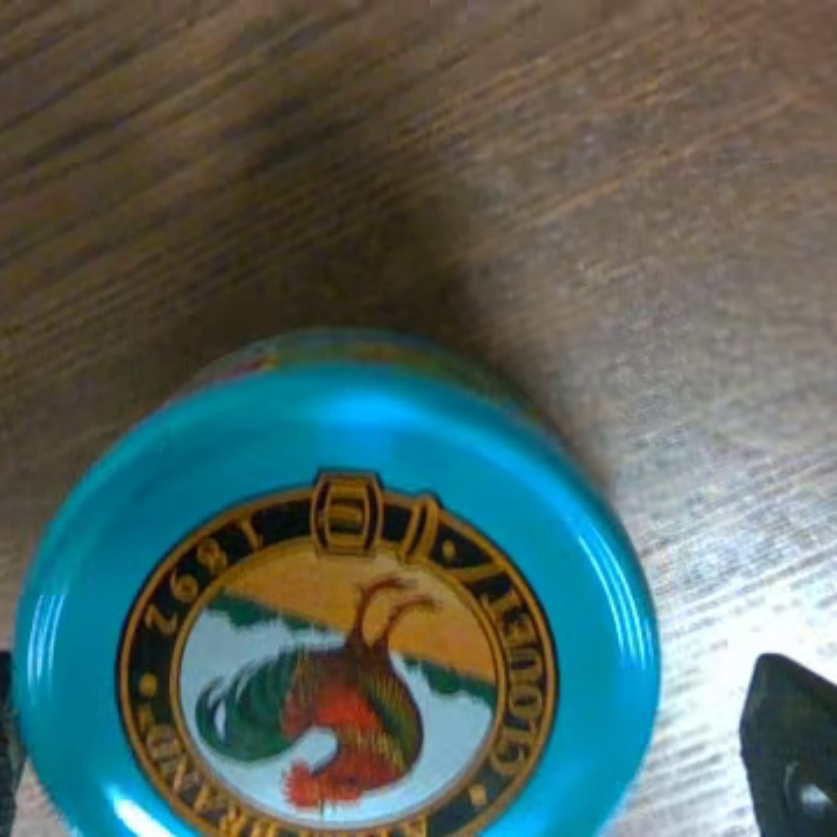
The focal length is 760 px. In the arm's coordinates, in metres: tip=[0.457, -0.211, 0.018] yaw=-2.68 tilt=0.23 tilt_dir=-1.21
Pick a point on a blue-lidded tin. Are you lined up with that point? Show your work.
Blue-lidded tin: pixel (338, 594)
Spot straight below the gripper: (384, 693)
Gap right in the image ≈ -0.005 m
Gap up in the image ≈ 0.018 m
Image right, in the arm's axes = (cos(yaw), sin(yaw)) = (cos(-2.68), sin(-2.68)) = (-0.895, -0.445)
Image up, in the arm's axes = (-sin(yaw), cos(yaw)) = (0.445, -0.895)
Move = gap right × image right + gap up × image up = -0.005 × (-0.895, -0.445) + 0.018 × (0.445, -0.895) = (0.012, -0.014) m
Goal = tip + move = (0.457, -0.211) + (0.012, -0.014) = (0.469, -0.225) m
Distance to move = √(0.012² + (-0.014)²) = 0.018 m
Lined up (within 0.02 m)? 0.018 < 0.02, so yes
